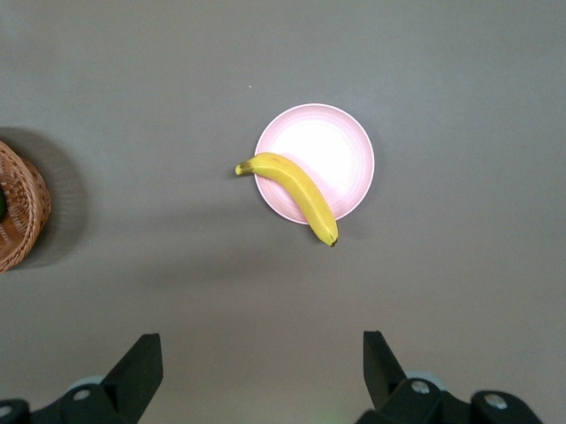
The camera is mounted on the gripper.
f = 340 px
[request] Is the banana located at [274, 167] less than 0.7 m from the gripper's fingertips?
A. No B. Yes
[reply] B. Yes
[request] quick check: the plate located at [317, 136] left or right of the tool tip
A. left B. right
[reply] B. right
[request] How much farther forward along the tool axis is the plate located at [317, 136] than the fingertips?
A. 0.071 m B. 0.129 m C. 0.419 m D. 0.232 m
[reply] C. 0.419 m
